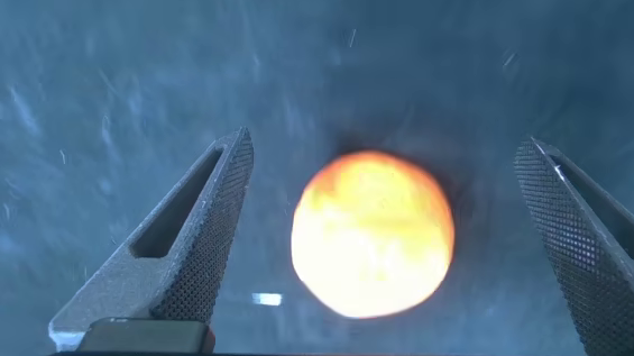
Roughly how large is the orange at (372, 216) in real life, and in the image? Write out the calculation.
Actual size: about 7.2 cm
Endpoints: (372, 152), (372, 316)
Size in the image = 316 - 152 = 164 px
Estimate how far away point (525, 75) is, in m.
0.157
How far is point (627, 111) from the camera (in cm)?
16.1
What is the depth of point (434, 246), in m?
0.149
